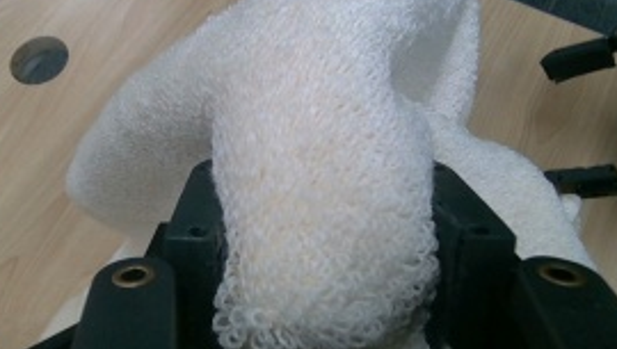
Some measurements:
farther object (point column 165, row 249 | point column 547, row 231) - point column 547, row 231
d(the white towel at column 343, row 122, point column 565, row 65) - 32.4 centimeters
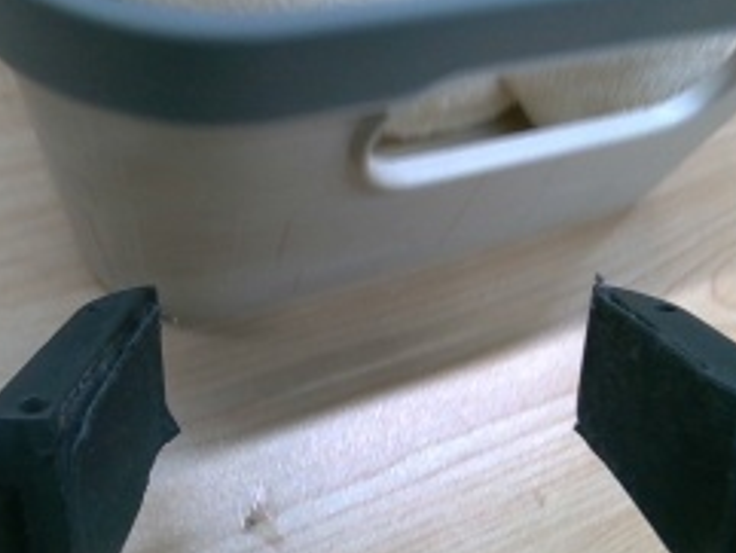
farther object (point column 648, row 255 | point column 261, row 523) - point column 648, row 255
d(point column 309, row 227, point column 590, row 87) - 7.7 centimeters
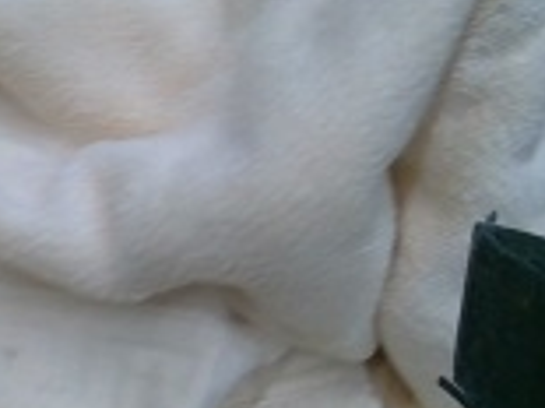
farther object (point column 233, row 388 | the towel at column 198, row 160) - point column 233, row 388
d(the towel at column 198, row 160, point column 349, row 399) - 10.4 centimeters
